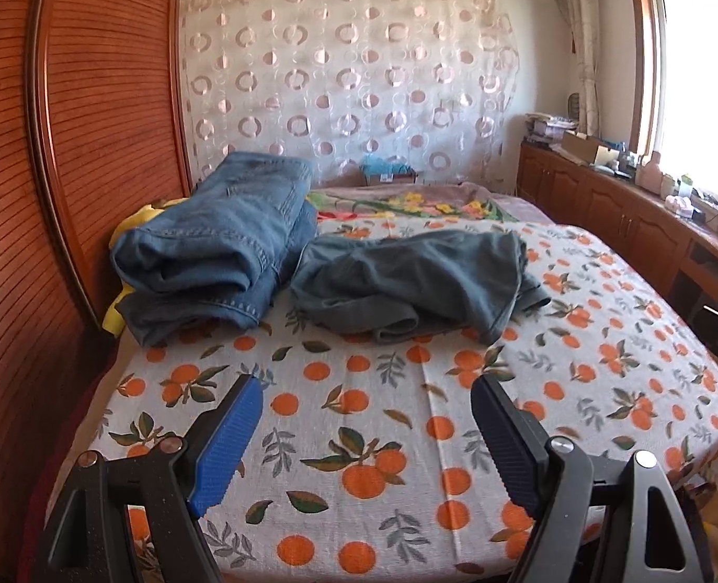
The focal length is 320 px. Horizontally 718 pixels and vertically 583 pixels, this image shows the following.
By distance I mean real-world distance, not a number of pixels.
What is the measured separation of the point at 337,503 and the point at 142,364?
0.216 m

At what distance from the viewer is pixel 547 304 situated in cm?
31.5

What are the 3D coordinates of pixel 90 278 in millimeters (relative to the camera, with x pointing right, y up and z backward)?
(-634, 35, -569)

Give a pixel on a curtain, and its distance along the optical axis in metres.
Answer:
(348,78), 1.707 metres

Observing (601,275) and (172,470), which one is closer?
(172,470)

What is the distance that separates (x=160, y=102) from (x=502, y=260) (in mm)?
1167

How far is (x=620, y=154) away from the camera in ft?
4.363

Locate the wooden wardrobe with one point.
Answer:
[60,157]

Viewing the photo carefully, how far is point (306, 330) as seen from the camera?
0.292 m

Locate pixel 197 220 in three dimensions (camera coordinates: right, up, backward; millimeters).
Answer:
(-139, 61, -250)

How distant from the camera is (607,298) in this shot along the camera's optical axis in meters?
0.334

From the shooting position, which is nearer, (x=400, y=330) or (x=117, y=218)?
(x=400, y=330)

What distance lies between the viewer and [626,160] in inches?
51.54

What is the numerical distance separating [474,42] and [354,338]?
2263mm

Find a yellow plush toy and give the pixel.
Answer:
(113, 313)

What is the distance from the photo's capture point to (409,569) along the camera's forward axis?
12.5 cm

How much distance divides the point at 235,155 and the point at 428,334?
14.53 inches

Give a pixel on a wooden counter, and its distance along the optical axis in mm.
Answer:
[636, 209], 1083 mm

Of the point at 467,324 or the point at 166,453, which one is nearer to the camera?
the point at 166,453

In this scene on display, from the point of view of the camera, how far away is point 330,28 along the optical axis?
58.85 inches

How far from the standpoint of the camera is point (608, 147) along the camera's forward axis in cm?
133.3
